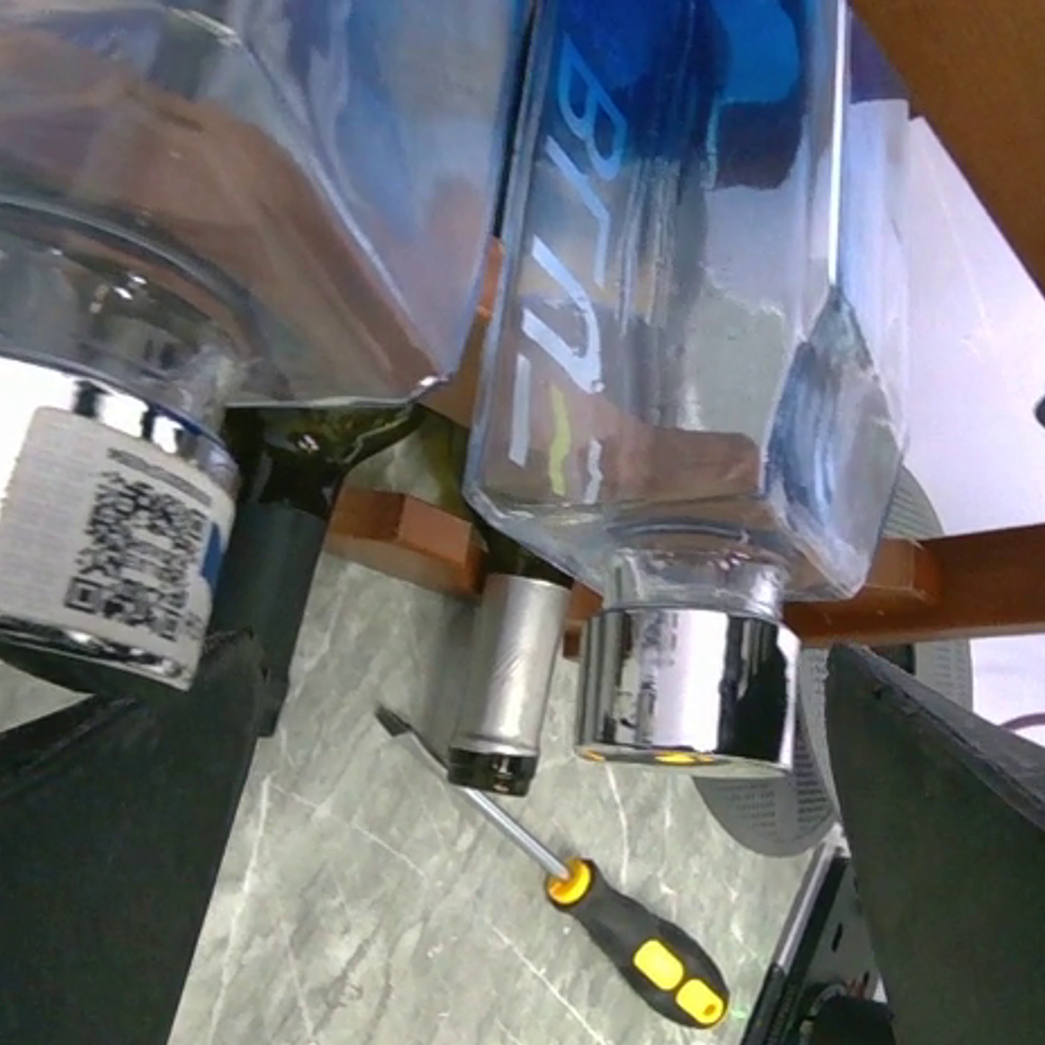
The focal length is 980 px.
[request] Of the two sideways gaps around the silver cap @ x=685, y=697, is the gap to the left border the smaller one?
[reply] no
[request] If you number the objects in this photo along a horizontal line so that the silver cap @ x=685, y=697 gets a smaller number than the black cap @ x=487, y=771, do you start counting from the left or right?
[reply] right
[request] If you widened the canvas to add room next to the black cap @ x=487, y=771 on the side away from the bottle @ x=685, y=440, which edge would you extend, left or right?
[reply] left
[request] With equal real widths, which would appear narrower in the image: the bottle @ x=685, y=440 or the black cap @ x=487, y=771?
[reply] the black cap
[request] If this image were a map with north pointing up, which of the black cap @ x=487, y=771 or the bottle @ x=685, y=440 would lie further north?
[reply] the bottle
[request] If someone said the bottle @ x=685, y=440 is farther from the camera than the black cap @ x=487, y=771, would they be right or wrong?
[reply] wrong
